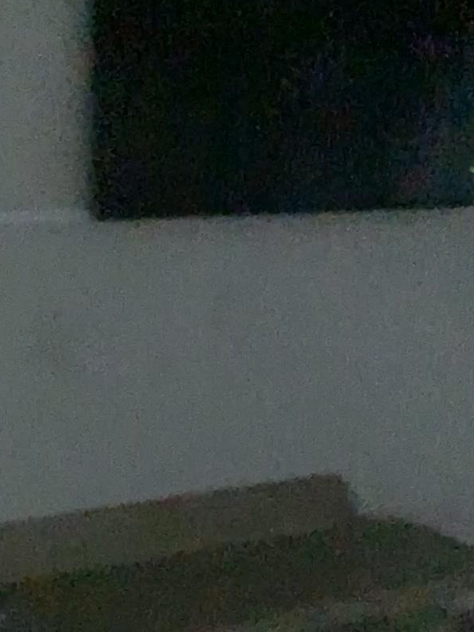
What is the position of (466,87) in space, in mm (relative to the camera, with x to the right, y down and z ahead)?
(651, -650, 3797)

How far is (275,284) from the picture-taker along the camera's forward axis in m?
3.63

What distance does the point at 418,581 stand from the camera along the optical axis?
3.46 meters

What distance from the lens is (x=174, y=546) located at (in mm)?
3480

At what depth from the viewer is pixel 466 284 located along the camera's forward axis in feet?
13.1

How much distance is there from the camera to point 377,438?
3914mm

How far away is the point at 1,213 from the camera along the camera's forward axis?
316cm

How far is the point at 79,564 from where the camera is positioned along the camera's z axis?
334 centimetres

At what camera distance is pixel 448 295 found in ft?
13.0

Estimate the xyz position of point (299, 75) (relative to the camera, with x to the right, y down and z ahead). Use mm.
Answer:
(164, -637, 3487)

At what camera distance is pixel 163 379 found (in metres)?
3.49
